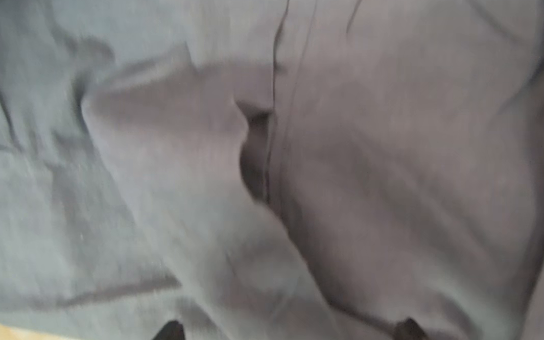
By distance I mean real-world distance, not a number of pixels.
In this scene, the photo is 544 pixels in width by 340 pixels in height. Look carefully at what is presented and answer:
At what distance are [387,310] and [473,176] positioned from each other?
0.060m

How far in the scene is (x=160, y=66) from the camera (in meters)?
0.140

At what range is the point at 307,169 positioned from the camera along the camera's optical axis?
0.138 meters

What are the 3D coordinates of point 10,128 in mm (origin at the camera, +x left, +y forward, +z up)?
(119, 161, 18)

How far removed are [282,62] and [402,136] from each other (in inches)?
2.13

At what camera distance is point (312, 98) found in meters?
0.134

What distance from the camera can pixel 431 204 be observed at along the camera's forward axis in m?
0.130

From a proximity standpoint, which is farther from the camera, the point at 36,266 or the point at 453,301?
the point at 36,266

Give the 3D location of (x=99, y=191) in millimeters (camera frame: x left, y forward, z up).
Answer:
(77, 158, -9)

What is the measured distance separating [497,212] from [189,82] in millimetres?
127

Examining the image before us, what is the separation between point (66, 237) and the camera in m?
0.165

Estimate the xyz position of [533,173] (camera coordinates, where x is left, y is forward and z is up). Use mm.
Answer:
(-94, 120, -1)

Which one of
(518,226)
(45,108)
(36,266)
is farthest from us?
(36,266)

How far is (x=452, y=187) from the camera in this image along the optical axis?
0.418 feet

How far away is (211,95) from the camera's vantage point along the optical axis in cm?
13.5

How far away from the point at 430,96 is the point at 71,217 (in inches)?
6.38

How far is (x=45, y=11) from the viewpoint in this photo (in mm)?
150

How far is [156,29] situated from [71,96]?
0.151 feet

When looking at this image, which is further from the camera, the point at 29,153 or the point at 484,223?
the point at 29,153

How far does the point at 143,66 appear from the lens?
0.141m

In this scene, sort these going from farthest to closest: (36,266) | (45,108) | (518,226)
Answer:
(36,266), (45,108), (518,226)

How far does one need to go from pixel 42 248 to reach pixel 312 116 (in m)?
0.141

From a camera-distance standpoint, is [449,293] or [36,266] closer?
[449,293]
